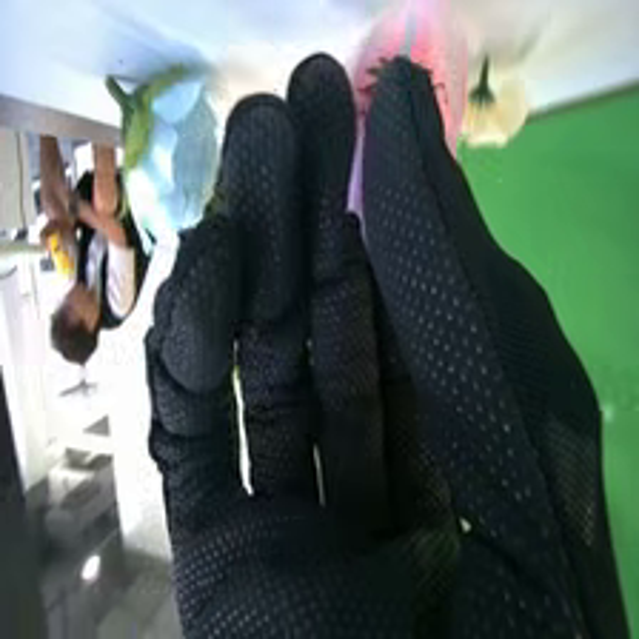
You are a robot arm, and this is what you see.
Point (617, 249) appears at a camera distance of 37.6 inches.
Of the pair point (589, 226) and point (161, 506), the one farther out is point (161, 506).
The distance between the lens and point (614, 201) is 37.1 inches.
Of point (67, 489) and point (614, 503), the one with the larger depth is point (67, 489).
